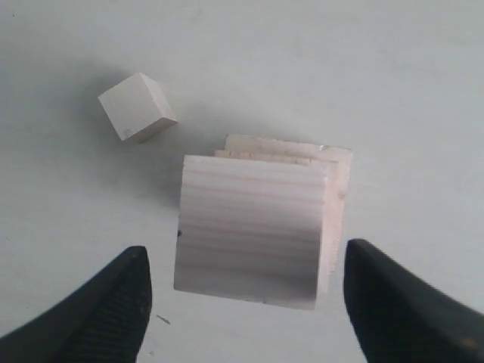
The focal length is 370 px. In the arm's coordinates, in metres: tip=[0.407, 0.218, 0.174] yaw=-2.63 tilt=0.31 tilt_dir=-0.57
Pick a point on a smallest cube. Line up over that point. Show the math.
Smallest cube: pixel (137, 107)
Going straight down, the gripper lands at: (249, 259)
Offset right in the picture ≈ -0.108 m
Offset up in the picture ≈ 0.064 m
Picture right, in the arm's axes = (cos(yaw), sin(yaw)) = (cos(-2.63), sin(-2.63)) = (-0.872, -0.490)
Picture up, in the arm's axes = (-sin(yaw), cos(yaw)) = (0.490, -0.872)
Move = offset right × picture right + offset up × picture up = -0.108 × (-0.872, -0.490) + 0.064 × (0.490, -0.872) = (0.126, -0.003) m
Goal = tip + move = (0.407, 0.218) + (0.126, -0.003) = (0.533, 0.215) m
Length of the move = √(0.126² + (-0.003)²) = 0.126 m
Already lined up (within 0.02 m)? 0.126 ≥ 0.02, so no
